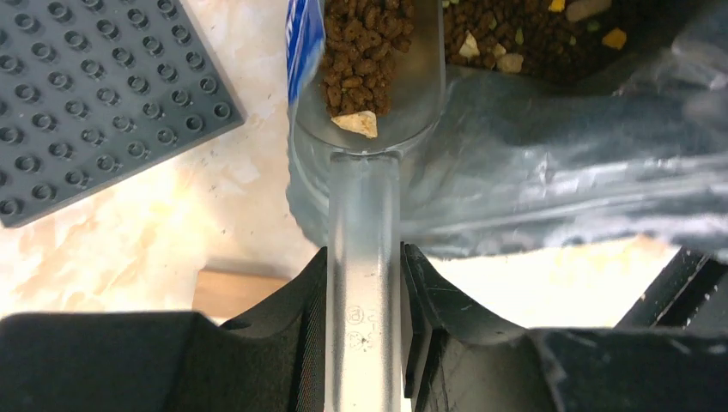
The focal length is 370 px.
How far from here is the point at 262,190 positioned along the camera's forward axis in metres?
0.216

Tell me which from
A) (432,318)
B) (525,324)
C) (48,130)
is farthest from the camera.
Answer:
(525,324)

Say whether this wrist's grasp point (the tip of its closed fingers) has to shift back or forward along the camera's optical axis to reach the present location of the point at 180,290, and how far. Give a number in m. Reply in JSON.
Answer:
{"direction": "forward", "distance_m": 0.056}

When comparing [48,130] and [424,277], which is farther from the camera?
[48,130]

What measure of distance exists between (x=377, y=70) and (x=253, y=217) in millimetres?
116

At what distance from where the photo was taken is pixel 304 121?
0.448ft

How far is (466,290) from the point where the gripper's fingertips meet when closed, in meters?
0.114

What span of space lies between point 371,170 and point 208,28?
15.6 centimetres

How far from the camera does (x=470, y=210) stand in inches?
5.44

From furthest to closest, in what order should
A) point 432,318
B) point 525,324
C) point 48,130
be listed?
point 525,324 > point 48,130 > point 432,318

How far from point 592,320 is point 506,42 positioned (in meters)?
0.196

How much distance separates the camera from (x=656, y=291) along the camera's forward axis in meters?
0.269

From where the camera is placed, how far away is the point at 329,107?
13.9cm

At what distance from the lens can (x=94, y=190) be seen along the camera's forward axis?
0.195m

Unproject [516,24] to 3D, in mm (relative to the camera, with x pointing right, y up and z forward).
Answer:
(78, 97, 196)

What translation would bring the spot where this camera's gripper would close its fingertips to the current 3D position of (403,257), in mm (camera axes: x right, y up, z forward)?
(12, 1, -17)

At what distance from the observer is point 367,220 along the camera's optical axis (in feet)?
0.407

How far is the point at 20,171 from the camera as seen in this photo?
0.182 metres

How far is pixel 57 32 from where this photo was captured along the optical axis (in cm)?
19.0

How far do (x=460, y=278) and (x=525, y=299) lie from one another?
1.96 inches

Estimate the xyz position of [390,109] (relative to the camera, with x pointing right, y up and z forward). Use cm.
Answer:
(0.8, 3.7, 14.3)

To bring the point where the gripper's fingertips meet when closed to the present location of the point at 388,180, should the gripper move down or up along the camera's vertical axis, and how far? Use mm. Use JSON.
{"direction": "up", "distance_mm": 28}

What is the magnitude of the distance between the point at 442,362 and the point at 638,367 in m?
0.035

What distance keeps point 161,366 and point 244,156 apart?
0.197m

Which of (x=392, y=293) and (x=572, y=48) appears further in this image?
(x=572, y=48)

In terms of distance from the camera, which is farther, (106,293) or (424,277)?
(106,293)

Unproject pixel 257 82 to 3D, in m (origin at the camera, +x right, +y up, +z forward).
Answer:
(-0.066, 0.073, 0.219)
